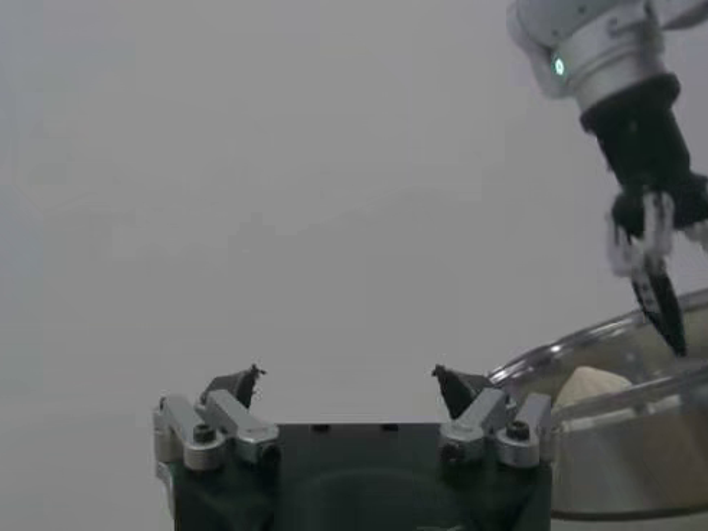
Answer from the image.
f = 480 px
Q: Compute the depth of pixel 374,169 in camera coordinates. Answer in cm.
A: About 76.2 centimeters
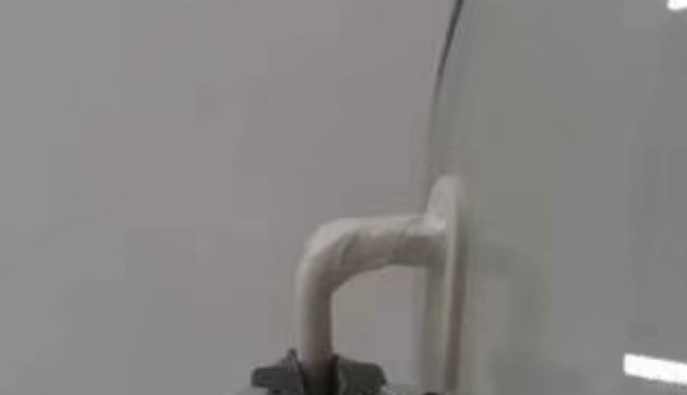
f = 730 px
Q: Compute the depth of pixel 244,218 in camera coordinates. Answer in cm.
A: About 57.6 centimeters
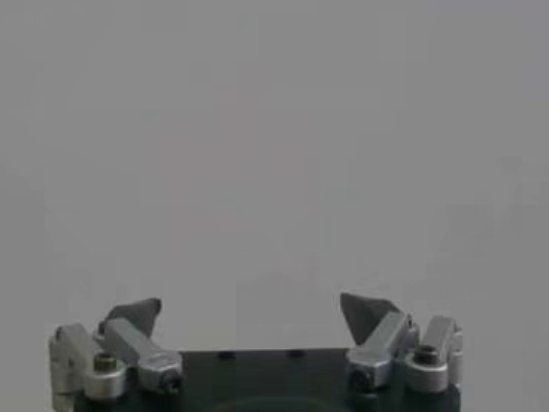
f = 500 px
Q: Compute the depth of pixel 439,51 in camera coordinates. Answer in cm.
A: About 52.2 centimeters
